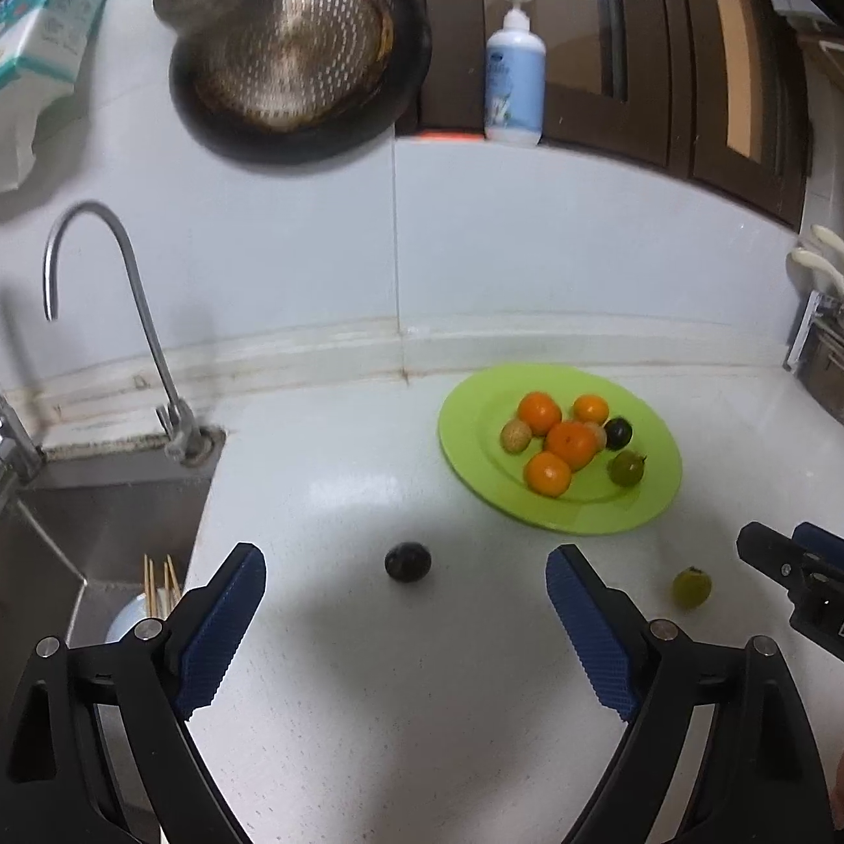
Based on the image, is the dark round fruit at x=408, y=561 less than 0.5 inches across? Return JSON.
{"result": false}
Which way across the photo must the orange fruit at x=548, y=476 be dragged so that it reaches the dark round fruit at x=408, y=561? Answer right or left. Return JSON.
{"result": "left"}
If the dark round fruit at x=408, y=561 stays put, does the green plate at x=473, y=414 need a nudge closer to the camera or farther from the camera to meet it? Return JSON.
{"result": "closer"}
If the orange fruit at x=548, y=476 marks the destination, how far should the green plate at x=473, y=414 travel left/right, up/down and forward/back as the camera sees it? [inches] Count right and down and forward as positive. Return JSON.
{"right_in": 1.7, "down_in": 1.9, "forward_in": -3.1}
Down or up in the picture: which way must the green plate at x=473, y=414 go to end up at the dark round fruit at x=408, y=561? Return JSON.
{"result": "down"}
